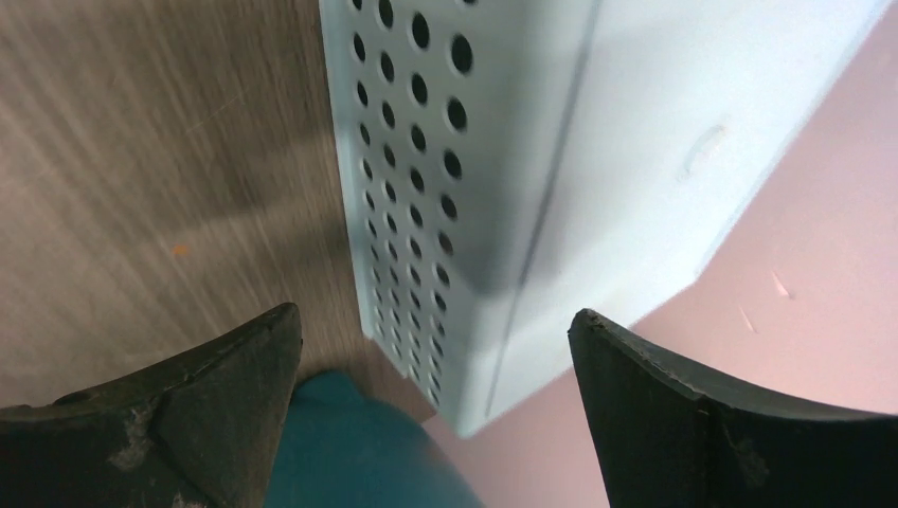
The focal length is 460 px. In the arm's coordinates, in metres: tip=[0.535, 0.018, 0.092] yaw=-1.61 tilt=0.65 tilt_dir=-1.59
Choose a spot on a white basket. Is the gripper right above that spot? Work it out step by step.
White basket: pixel (566, 131)
Spot straight below the gripper: (328, 195)
Gap right in the picture ≈ 0.033 m
Gap up in the picture ≈ 0.062 m
Picture right, in the arm's axes = (cos(yaw), sin(yaw)) = (cos(-1.61), sin(-1.61)) = (-0.039, -0.999)
Picture up, in the arm's axes = (-sin(yaw), cos(yaw)) = (0.999, -0.039)
Move = gap right * picture right + gap up * picture up = 0.033 * (-0.039, -0.999) + 0.062 * (0.999, -0.039) = (0.061, -0.035) m
Goal = tip + move = (0.535, 0.018) + (0.061, -0.035) = (0.596, -0.017) m
Distance to move = sqrt(0.061^2 + (-0.035)^2) = 0.070 m
Lined up (within 0.02 m)? 0.070 >= 0.02, so no
